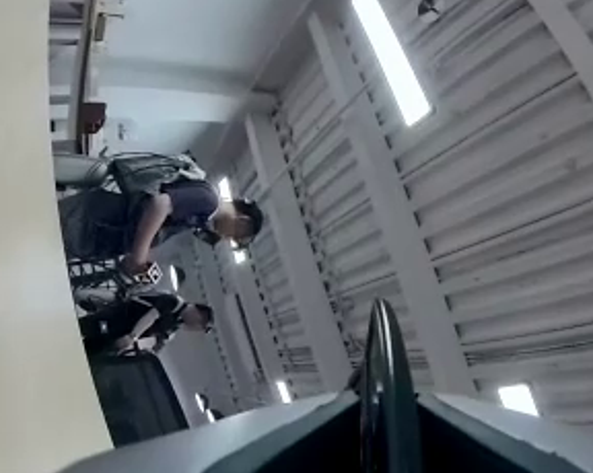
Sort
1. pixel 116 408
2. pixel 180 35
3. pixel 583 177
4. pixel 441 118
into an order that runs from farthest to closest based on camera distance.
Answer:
pixel 180 35 → pixel 441 118 → pixel 583 177 → pixel 116 408

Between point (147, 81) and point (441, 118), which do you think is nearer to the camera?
point (441, 118)

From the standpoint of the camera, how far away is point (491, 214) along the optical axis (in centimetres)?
197.8

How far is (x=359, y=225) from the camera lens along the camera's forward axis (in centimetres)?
317.5

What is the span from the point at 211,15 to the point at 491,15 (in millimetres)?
2646

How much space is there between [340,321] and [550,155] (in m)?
2.87

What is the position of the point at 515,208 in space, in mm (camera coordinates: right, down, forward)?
(1512, -210, 1805)

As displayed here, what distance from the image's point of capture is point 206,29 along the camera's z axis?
3.05 meters

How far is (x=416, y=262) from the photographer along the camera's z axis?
2.43 meters

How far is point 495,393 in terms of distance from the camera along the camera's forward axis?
2026mm

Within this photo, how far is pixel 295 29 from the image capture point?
3.27m

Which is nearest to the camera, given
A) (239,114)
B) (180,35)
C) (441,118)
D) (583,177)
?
(583,177)

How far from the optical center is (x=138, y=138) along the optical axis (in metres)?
4.37

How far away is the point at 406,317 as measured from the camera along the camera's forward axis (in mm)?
2772

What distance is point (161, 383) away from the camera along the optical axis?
4.094 ft

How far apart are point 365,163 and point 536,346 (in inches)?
81.56

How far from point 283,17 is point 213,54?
0.91 metres

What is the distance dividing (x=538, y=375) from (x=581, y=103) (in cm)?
197.8

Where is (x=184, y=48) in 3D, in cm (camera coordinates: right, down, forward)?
(-132.3, -205.5, 321.4)

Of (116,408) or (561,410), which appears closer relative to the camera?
(116,408)

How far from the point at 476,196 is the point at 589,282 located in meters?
1.03

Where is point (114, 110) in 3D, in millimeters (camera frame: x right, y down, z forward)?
(-2176, -1445, 3436)
